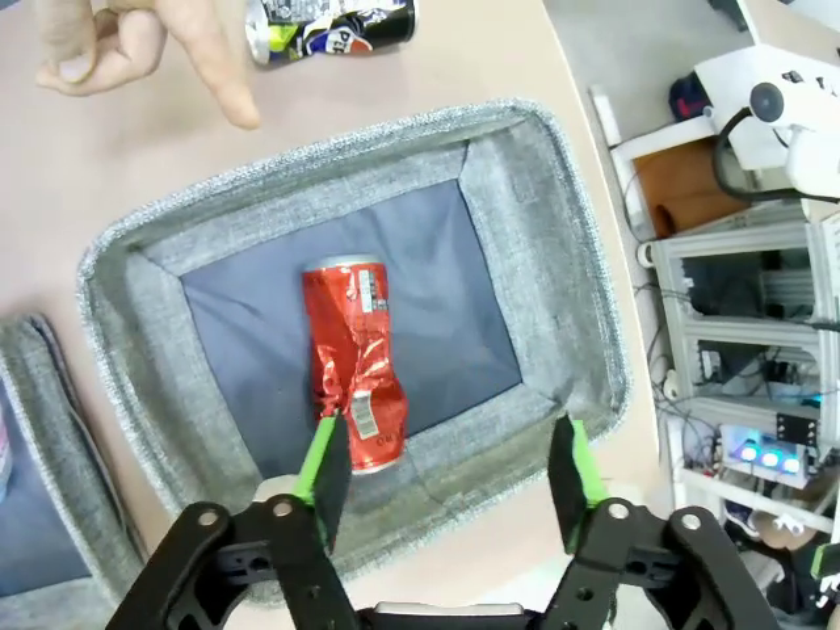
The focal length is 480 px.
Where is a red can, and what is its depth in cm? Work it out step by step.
Location: (345, 288)
Opposite edges: (337, 258), (373, 471)
Size in the image = √((373 − 337)² + (471 − 258)²) = 216 px
Real size ≈ 12.7 cm
Distance = focal length × real size / size in the image = 480 × 12.7 / 216 = 28.2 cm
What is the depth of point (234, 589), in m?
0.09
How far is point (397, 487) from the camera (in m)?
0.32
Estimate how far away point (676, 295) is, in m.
1.38
